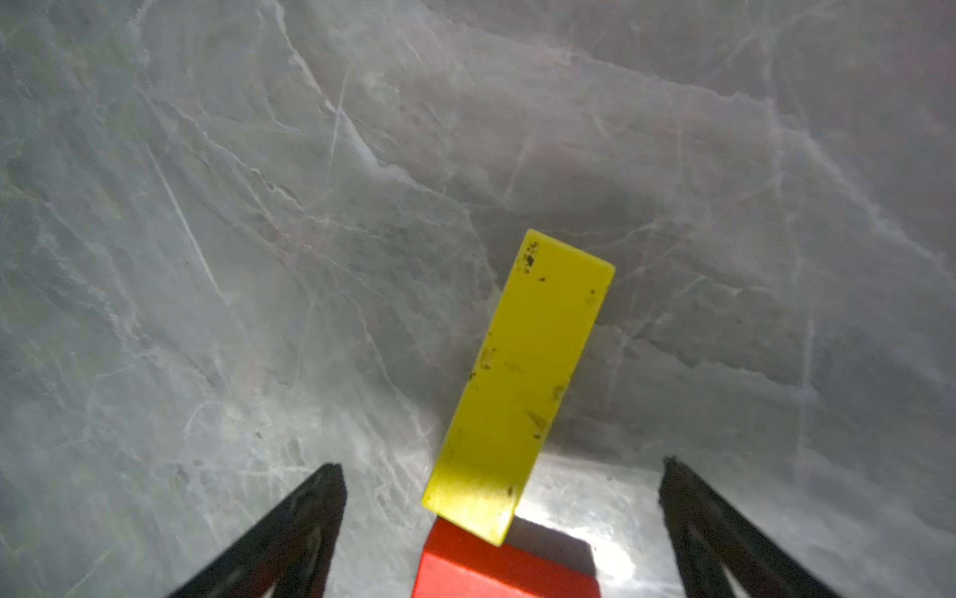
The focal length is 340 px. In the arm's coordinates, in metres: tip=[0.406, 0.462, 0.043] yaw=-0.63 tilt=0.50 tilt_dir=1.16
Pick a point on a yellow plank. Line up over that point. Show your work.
Yellow plank: at (523, 377)
Where the gripper would land: (493, 467)
Gap right in the picture ≈ 0.009 m
Gap up in the picture ≈ 0.026 m
Picture right, in the arm's axes = (cos(yaw), sin(yaw)) = (cos(-0.63), sin(-0.63)) = (0.808, -0.589)
Picture up, in the arm's axes = (-sin(yaw), cos(yaw)) = (0.589, 0.808)
Move = gap right × picture right + gap up × picture up = 0.009 × (0.808, -0.589) + 0.026 × (0.589, 0.808) = (0.023, 0.016) m
Target = tip + move = (0.406, 0.462) + (0.023, 0.016) = (0.429, 0.478) m
Distance to move = √(0.023² + 0.016²) = 0.028 m
Already lined up (within 0.02 m)? 0.028 ≥ 0.02, so no
